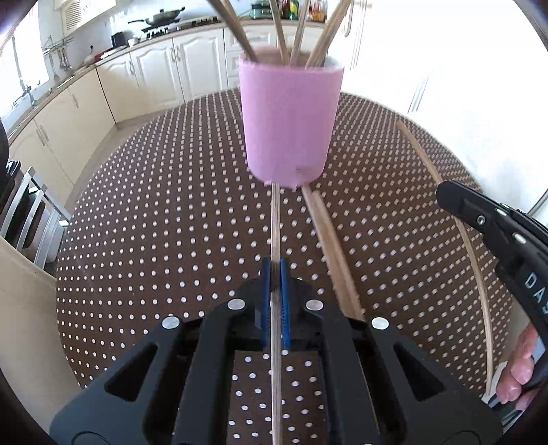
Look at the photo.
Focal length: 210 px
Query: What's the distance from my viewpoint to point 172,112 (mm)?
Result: 245 millimetres
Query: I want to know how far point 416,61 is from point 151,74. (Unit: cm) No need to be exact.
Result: 182 centimetres
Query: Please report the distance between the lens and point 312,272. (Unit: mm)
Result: 137 millimetres
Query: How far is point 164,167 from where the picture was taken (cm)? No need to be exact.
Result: 19 centimetres
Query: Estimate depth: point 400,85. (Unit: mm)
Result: 381 millimetres
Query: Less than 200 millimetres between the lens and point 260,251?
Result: yep
